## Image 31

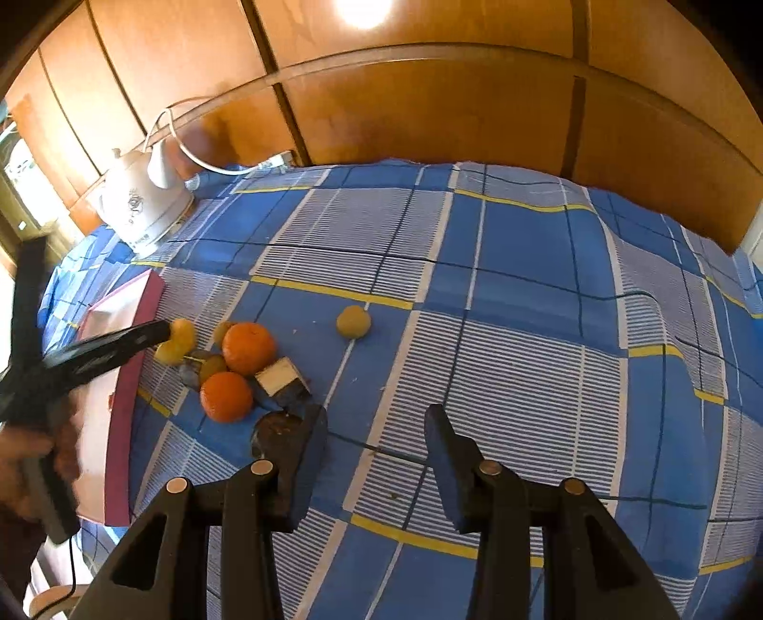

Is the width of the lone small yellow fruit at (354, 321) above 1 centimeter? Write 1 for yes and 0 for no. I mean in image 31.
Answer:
1
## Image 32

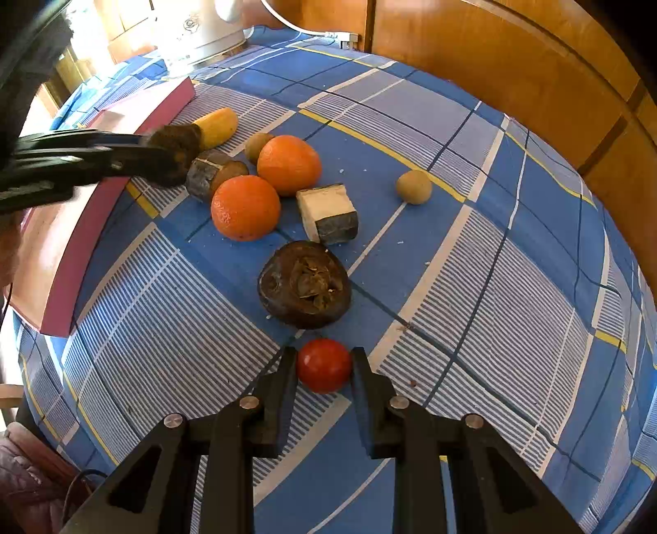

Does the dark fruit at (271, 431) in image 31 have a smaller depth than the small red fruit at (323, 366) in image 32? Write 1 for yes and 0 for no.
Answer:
0
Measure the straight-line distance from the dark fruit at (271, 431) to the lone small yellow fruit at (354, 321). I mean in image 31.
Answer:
9.6 centimeters
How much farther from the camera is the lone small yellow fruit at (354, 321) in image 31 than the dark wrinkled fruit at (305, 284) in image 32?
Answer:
9.2 centimeters
